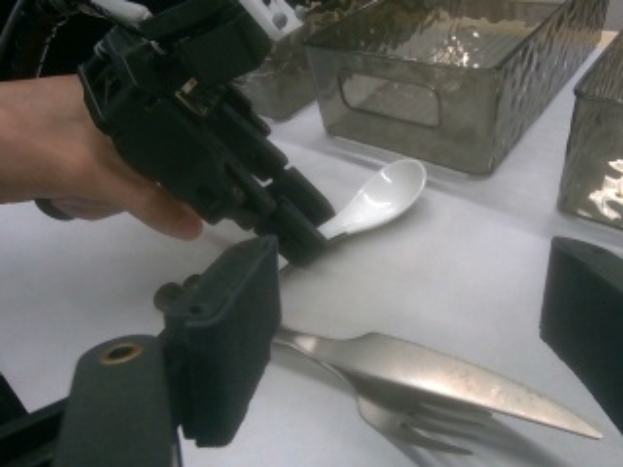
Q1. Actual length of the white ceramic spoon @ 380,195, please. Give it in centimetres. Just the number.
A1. 6.8

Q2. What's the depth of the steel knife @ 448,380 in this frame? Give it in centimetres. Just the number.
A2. 19.0

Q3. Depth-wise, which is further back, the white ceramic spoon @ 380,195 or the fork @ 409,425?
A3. white ceramic spoon

